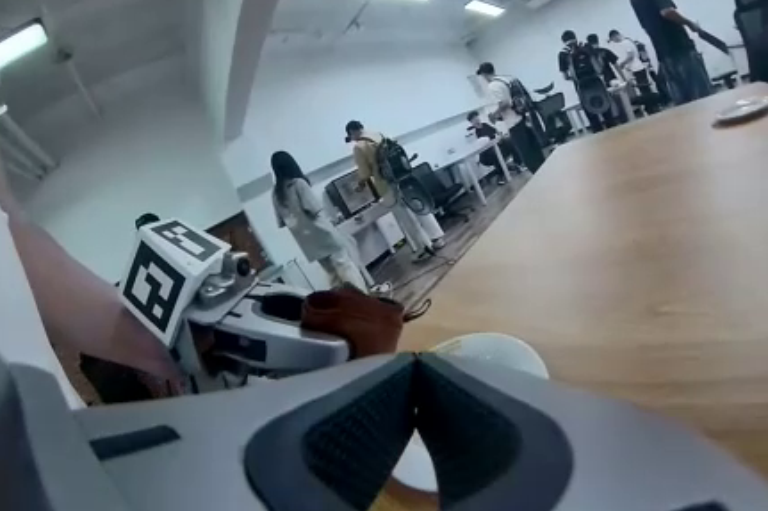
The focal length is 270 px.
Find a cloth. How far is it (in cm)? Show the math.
Pixel: (353, 308)
Edges: (301, 309), (401, 331)
Span in the image = sqrt((401 - 301)^2 + (331 - 309)^2) = 102 px
Physical span: about 8.0 cm
Depth = focal length * physical span / span in the image = 270 * 8.0 / 102 = 21.2 cm
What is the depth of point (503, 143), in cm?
410.9
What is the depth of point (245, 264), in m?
0.218
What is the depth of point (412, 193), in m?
2.781
